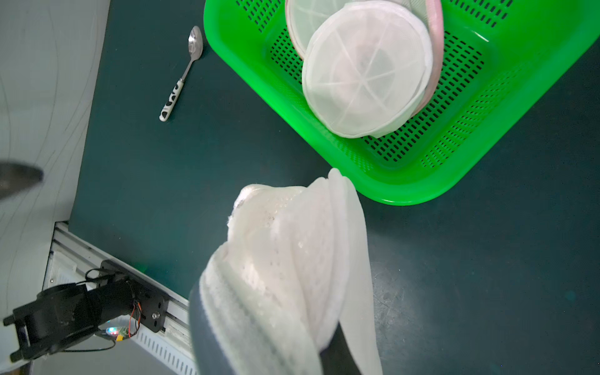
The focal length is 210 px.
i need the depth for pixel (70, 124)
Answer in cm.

49.8 centimetres

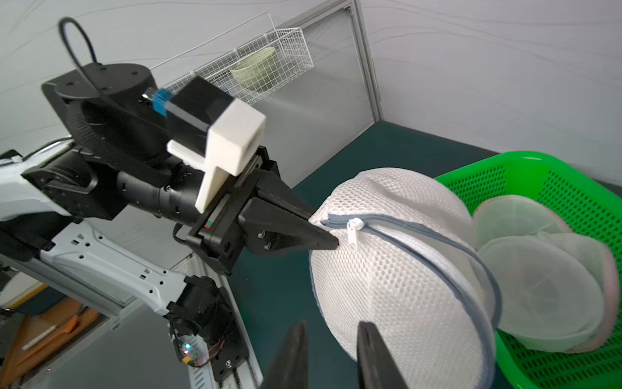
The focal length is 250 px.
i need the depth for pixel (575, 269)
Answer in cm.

34.2 centimetres

